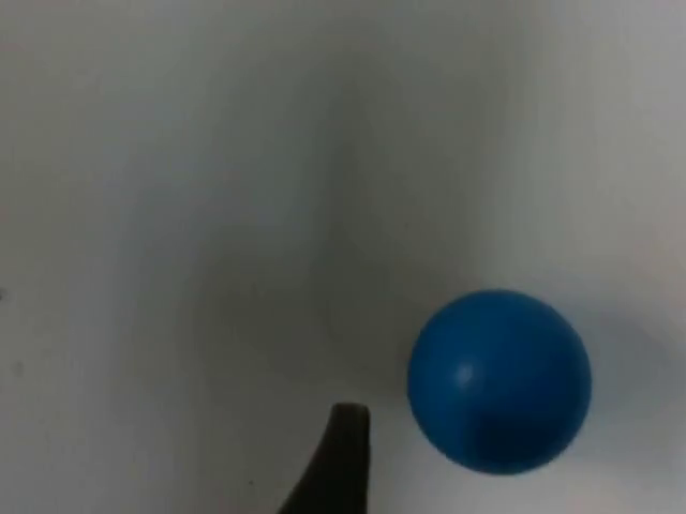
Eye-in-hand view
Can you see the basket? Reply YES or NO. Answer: NO
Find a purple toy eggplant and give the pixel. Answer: I don't see the purple toy eggplant anywhere in the frame.
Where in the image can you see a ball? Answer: (501, 379)
